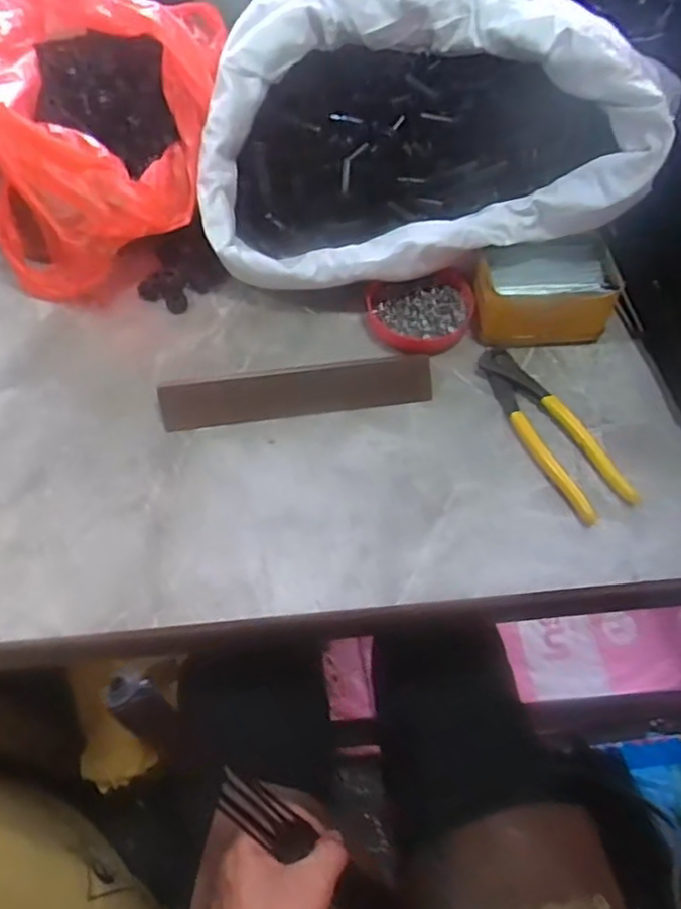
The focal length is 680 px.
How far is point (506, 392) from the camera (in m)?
0.53
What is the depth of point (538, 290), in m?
0.56
